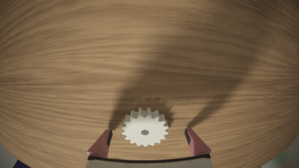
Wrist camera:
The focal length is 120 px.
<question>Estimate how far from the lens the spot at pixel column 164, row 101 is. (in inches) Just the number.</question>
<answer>5.1</answer>
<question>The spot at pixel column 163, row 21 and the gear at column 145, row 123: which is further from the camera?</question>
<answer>gear at column 145, row 123</answer>
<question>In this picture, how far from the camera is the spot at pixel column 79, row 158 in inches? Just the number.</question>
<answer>7.1</answer>
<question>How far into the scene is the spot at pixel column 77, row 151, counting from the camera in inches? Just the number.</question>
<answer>6.6</answer>
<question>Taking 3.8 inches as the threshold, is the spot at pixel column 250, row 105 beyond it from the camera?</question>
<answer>yes</answer>
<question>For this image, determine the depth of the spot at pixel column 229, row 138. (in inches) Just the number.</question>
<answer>6.5</answer>
